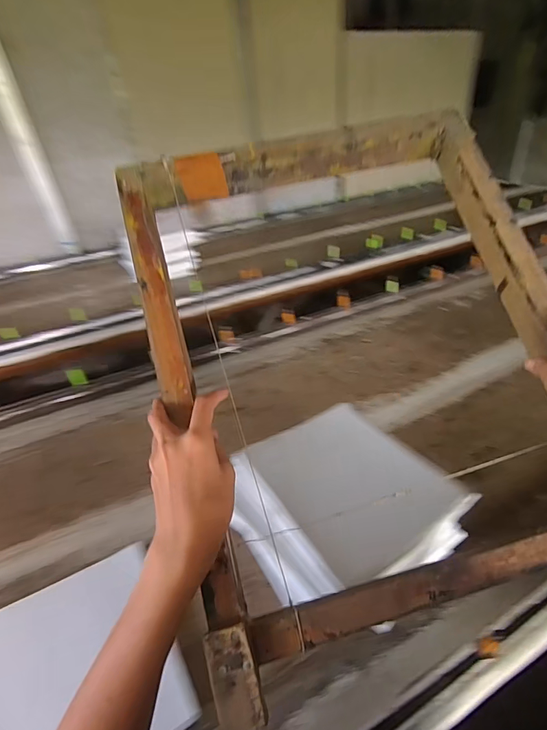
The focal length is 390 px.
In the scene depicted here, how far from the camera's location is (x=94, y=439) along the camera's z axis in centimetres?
78.9

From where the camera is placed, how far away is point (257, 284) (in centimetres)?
151.2

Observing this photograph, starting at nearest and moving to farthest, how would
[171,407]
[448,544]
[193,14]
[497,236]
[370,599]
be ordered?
[370,599] < [171,407] < [497,236] < [448,544] < [193,14]

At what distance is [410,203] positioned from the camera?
219.1 centimetres

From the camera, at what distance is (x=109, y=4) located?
2.138 metres

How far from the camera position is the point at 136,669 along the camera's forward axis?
0.229 meters

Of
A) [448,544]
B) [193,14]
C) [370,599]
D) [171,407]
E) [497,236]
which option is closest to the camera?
[370,599]

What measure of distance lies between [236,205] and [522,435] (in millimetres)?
2075

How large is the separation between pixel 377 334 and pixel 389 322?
9.8cm

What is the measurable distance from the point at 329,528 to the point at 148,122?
2.550m

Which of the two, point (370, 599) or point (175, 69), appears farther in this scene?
point (175, 69)

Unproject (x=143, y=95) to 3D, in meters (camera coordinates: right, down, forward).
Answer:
(-0.641, -1.328, 2.350)

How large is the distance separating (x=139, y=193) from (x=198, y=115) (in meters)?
2.295

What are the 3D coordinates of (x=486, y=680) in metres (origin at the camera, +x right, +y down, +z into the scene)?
(0.240, 0.355, 0.362)

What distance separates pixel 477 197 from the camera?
0.457m

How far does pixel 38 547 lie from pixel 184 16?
2.468 metres

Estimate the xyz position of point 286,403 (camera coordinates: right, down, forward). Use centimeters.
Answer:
(3.5, 9.7, 87.3)

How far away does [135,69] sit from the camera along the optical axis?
231.0 centimetres

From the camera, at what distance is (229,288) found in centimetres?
145.7

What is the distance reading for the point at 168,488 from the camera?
28.9 centimetres

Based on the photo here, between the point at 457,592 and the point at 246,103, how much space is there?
267.1 centimetres

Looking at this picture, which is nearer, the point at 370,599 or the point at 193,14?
the point at 370,599

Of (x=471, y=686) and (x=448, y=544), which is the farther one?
(x=448, y=544)
